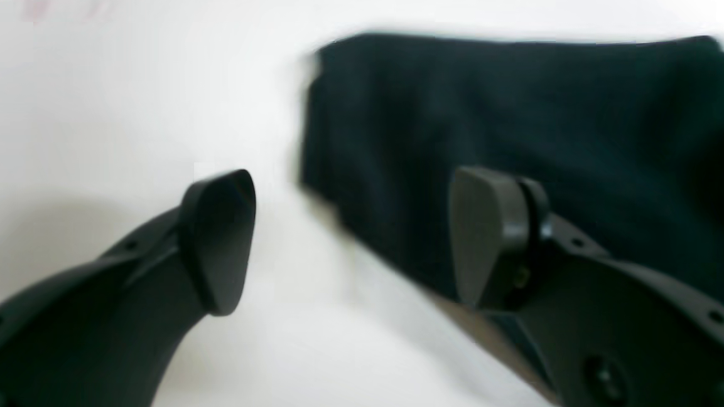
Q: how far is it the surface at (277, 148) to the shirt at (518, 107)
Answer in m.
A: 0.153
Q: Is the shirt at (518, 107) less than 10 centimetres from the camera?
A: Nope.
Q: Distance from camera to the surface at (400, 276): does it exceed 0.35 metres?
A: Nope.
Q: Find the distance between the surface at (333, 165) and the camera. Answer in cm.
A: 20.3
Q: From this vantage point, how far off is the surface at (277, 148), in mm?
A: 214
